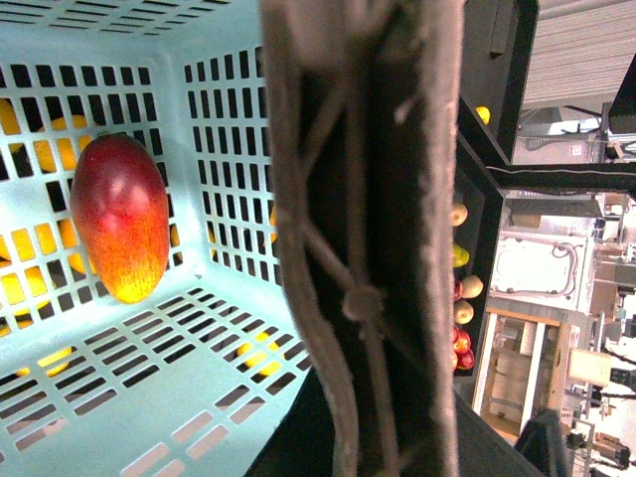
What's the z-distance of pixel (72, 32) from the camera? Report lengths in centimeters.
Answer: 24.4 centimeters
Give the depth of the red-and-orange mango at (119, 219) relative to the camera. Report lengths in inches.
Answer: 9.9 inches
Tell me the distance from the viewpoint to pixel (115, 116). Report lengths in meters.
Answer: 0.286 meters
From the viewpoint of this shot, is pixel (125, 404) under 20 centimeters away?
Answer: no
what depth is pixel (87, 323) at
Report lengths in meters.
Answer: 0.303 meters
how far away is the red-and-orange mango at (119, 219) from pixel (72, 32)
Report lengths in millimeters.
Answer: 119 millimeters
